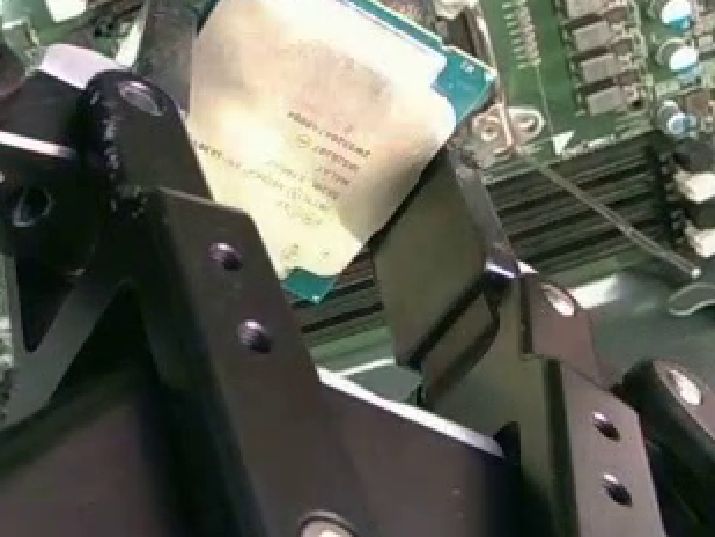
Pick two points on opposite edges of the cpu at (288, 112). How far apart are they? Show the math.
True size: about 4.2 cm
Opposite edges: (194, 50), (408, 192)
Size in the image = sqrt((408 - 194)^2 + (192 - 50)^2) = 257 px
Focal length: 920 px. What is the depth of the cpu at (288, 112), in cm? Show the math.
Depth = focal length * true size / size in the image = 920 * 4.2 / 257 = 15.0 cm
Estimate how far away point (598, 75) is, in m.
0.262
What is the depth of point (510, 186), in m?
0.285
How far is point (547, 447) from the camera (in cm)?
8.9
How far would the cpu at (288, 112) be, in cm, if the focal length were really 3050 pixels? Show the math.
Depth = focal length * true size / size in the image = 3050 * 4.2 / 257 = 49.8 cm
